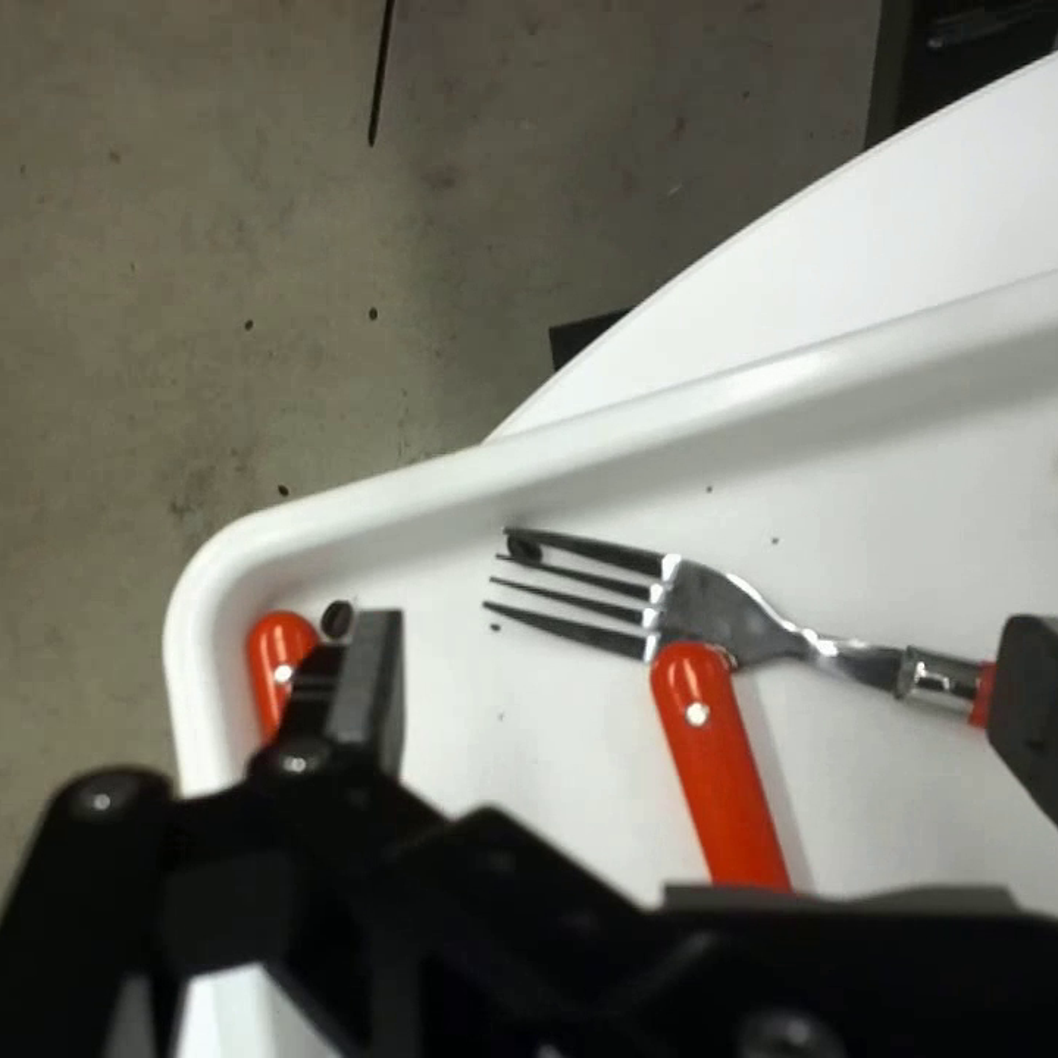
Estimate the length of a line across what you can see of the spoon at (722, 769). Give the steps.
Actual size ≈ 1.7 cm
Endpoints: (678, 782), (755, 760)
Size in the image = sqrt((755 - 678)^2 + (782 - 760)^2) = 80 px
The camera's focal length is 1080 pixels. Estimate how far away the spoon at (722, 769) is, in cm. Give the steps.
Depth = focal length * actual size / size in the image = 1080 * 1.7 / 80 = 22.9 cm
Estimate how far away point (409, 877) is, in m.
0.092
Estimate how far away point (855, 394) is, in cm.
23.8
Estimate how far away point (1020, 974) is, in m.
0.089
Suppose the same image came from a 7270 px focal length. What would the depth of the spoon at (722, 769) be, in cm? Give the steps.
Depth = focal length * actual size / size in the image = 7270 * 1.7 / 80 = 154.5 cm
